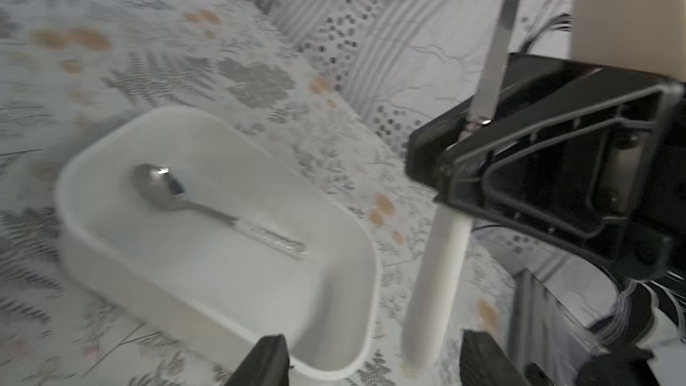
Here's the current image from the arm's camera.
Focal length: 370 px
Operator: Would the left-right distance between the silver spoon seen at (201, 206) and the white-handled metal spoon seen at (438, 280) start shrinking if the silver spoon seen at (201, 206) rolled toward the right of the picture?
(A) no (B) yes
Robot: B
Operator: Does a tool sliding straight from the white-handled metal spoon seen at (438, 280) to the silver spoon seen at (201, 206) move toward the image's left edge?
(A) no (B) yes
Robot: B
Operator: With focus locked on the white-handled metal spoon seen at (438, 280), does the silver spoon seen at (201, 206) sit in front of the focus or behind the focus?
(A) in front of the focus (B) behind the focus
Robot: B
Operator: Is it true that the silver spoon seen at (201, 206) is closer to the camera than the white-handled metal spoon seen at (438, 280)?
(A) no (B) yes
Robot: A
